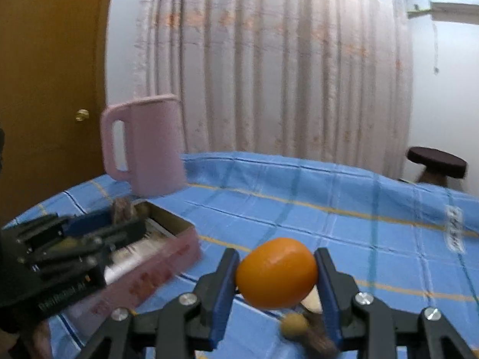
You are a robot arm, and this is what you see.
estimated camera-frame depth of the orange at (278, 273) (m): 0.097
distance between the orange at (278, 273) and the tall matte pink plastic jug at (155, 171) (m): 0.449
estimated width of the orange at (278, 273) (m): 0.037
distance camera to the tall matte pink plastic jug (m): 0.455
